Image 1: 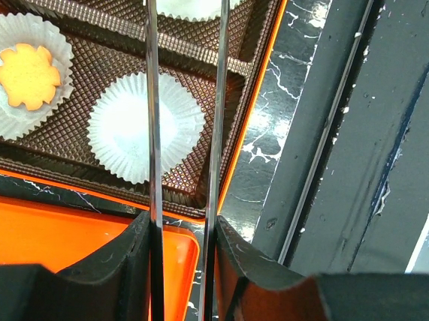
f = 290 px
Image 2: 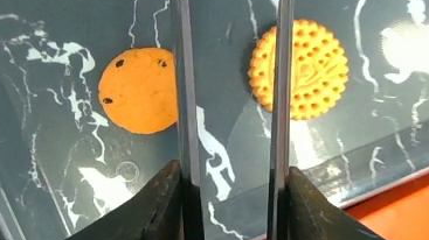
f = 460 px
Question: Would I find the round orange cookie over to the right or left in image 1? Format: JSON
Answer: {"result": "left"}

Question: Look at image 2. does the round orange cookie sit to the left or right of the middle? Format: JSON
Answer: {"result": "left"}

